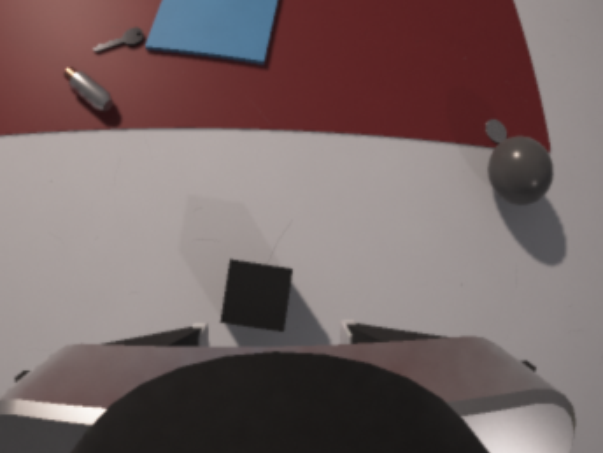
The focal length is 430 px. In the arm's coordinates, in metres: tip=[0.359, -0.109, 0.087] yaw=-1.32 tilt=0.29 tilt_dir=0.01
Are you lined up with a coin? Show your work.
Coin: at (495, 130)
Spot straight below the gripper: (261, 326)
Error right in the image ≈ 0.210 m
Error up in the image ≈ 0.159 m
Image right, in the arm's axes = (cos(yaw), sin(yaw)) = (cos(-1.32), sin(-1.32)) = (0.248, -0.969)
Image up, in the arm's axes = (-sin(yaw), cos(yaw)) = (0.969, 0.248)
Move = error right · image right + error up · image up = 0.210 · (0.248, -0.969) + 0.159 · (0.969, 0.248) = (0.206, -0.164) m
Goal = tip + move = (0.359, -0.109) + (0.206, -0.164) = (0.565, -0.273) m
Distance to move = √(0.206² + (-0.164)²) = 0.263 m
Lined up (within 0.02 m)? 0.263 ≥ 0.02, so no
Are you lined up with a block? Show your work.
Block: at (256, 295)
Spot straight below the gripper: (261, 326)
Error right in the image ≈ -0.003 m
Error up in the image ≈ 0.019 m
Image right, in the arm's axes = (cos(yaw), sin(yaw)) = (cos(-1.32), sin(-1.32)) = (0.248, -0.969)
Image up, in the arm's axes = (-sin(yaw), cos(yaw)) = (0.969, 0.248)
Move = error right · image right + error up · image up = -0.003 · (0.248, -0.969) + 0.019 · (0.969, 0.248) = (0.018, 0.008) m
Goal = tip + move = (0.359, -0.109) + (0.018, 0.008) = (0.377, -0.101) m
Distance to move = √(0.018² + 0.008²) = 0.01970 m
Lined up (within 0.02 m)? 0.01970 < 0.02, so yes
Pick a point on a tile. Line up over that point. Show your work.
Tile: at (216, 13)
Spot straight below the gripper: (261, 326)
Error right in the image ≈ -0.036 m
Error up in the image ≈ 0.259 m
Image right, in the arm's axes = (cos(yaw), sin(yaw)) = (cos(-1.32), sin(-1.32)) = (0.248, -0.969)
Image up, in the arm's axes = (-sin(yaw), cos(yaw)) = (0.969, 0.248)
Move = error right · image right + error up · image up = -0.036 · (0.248, -0.969) + 0.259 · (0.969, 0.248) = (0.242, 0.099) m
Goal = tip + move = (0.359, -0.109) + (0.242, 0.099) = (0.601, -0.010) m
Distance to move = √(0.242² + 0.099²) = 0.261 m
Lined up already (within 0.02 m)? 0.261 ≥ 0.02, so no
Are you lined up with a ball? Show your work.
Ball: at (521, 171)
Spot straight below the gripper: (261, 326)
Error right in the image ≈ 0.195 m
Error up in the image ≈ 0.106 m
Image right, in the arm's axes = (cos(yaw), sin(yaw)) = (cos(-1.32), sin(-1.32)) = (0.248, -0.969)
Image up, in the arm's axes = (-sin(yaw), cos(yaw)) = (0.969, 0.248)
Move = error right · image right + error up · image up = 0.195 · (0.248, -0.969) + 0.106 · (0.969, 0.248) = (0.151, -0.163) m
Goal = tip + move = (0.359, -0.109) + (0.151, -0.163) = (0.510, -0.272) m
Distance to move = √(0.151² + (-0.163)²) = 0.222 m
Lined up (within 0.02 m)? 0.222 ≥ 0.02, so no
